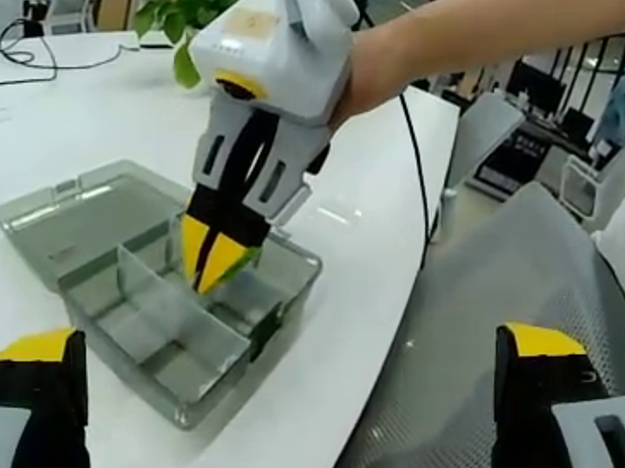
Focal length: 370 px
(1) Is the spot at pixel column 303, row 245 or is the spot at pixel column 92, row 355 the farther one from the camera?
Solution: spot at pixel column 303, row 245
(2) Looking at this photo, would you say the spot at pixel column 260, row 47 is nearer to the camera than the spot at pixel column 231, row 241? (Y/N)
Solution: Y.
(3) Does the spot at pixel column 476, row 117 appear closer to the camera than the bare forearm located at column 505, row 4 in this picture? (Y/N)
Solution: N.
